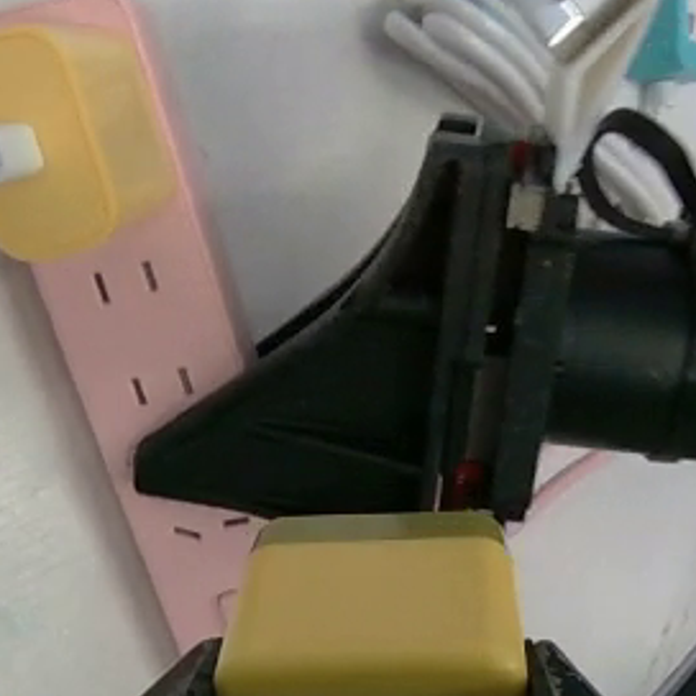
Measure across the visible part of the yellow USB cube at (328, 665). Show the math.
Physical span ~ 3.8 cm
Opposite edges: (218, 668), (525, 661)
Apparent span = sqrt((525 - 218)**2 + (668 - 661)**2) = 307 px
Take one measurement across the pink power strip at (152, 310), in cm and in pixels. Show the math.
Physical span ~ 4.7 cm
Opposite edges: (57, 341), (227, 287)
Apparent span = sqrt((227 - 57)**2 + (341 - 287)**2) = 178 px
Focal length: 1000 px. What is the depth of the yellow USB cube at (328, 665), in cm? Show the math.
Distance = focal length * physical span / apparent span = 1000 * 3.8 / 307 = 12.4 cm
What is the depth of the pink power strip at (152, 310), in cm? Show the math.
Distance = focal length * physical span / apparent span = 1000 * 4.7 / 178 = 26.4 cm
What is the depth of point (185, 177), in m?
0.238
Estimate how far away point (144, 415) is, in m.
0.263
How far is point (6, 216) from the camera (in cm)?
20.0
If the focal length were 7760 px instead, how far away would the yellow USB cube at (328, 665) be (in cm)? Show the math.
Distance = focal length * physical span / apparent span = 7760 * 3.8 / 307 = 96.1 cm
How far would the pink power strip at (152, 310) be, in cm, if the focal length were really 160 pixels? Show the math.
Distance = focal length * physical span / apparent span = 160 * 4.7 / 178 = 4.2 cm
